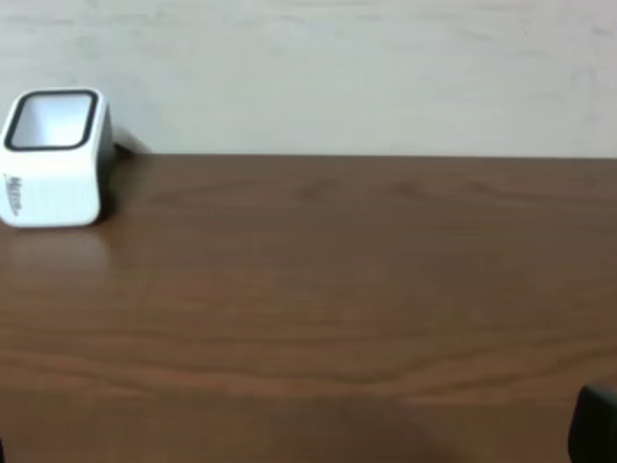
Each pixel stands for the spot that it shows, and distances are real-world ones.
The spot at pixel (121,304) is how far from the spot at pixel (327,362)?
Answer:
15.0 cm
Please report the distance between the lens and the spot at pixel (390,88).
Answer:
57.5 cm
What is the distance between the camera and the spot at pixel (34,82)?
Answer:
56.6 cm
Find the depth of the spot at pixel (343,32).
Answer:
54.7 cm
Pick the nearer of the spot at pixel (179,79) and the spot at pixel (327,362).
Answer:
the spot at pixel (327,362)
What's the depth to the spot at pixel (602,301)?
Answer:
39.9 cm
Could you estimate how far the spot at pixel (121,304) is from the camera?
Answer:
38.5 cm
